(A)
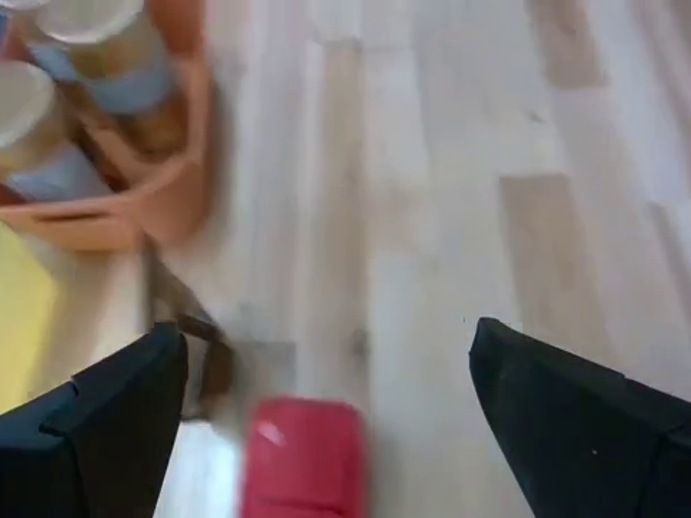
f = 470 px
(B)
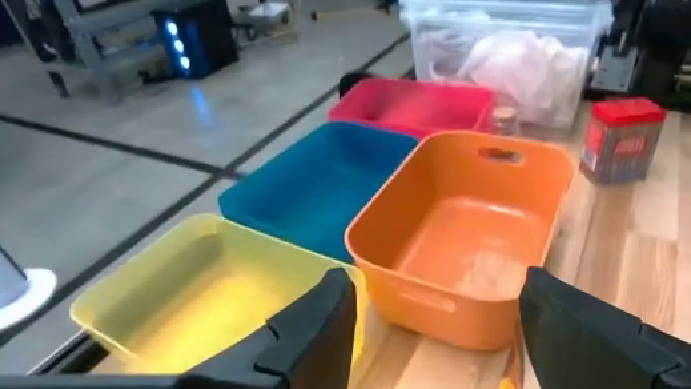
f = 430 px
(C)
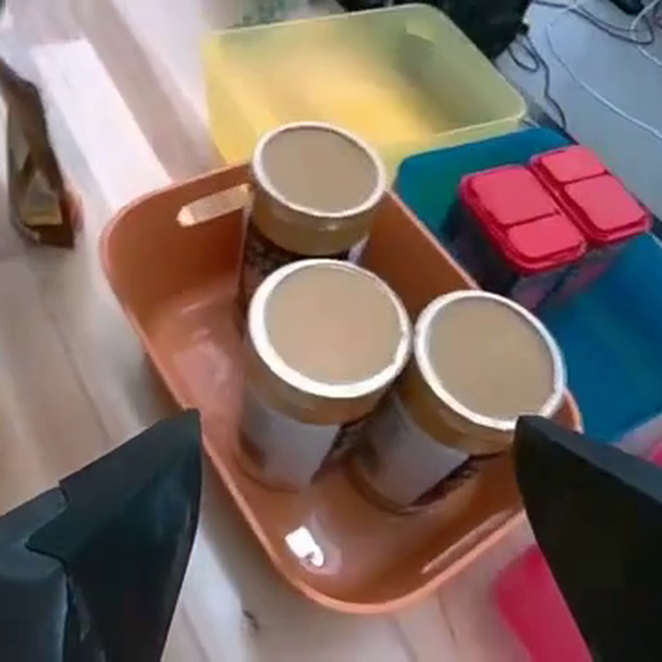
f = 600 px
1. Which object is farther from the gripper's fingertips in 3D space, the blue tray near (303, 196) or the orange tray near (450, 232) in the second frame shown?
blue tray
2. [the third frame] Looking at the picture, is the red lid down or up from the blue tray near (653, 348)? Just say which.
up
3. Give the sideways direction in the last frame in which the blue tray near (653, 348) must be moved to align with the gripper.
left
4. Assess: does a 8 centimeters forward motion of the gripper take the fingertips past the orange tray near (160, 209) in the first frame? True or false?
false
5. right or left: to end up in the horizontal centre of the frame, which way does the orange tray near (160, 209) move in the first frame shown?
right
